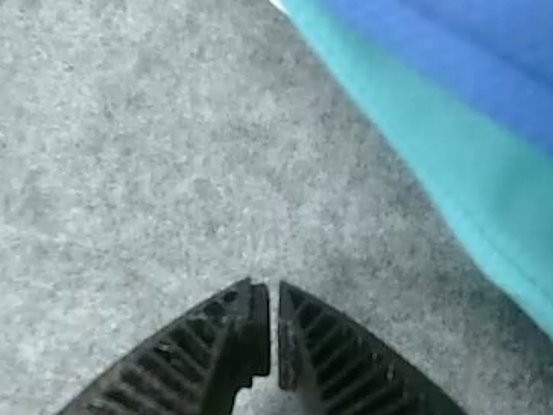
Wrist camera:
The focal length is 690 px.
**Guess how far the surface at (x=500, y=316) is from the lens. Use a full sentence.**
The camera is separated from the surface at (x=500, y=316) by 13.2 centimeters.

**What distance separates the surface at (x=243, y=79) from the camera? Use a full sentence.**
Along the camera's viewing axis, the surface at (x=243, y=79) is 13.6 centimeters out.

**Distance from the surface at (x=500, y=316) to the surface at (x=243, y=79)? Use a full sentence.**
Measured in 3D, the distance from the surface at (x=243, y=79) to the surface at (x=500, y=316) is 6.8 centimeters.

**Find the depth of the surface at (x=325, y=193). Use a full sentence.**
The camera sees the surface at (x=325, y=193) at a depth of 13.4 centimeters.

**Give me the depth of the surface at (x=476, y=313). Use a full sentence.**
The camera sees the surface at (x=476, y=313) at a depth of 13.2 centimeters.

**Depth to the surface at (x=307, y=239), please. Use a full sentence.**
In camera coordinates, the surface at (x=307, y=239) has a depth of 13.4 centimeters.

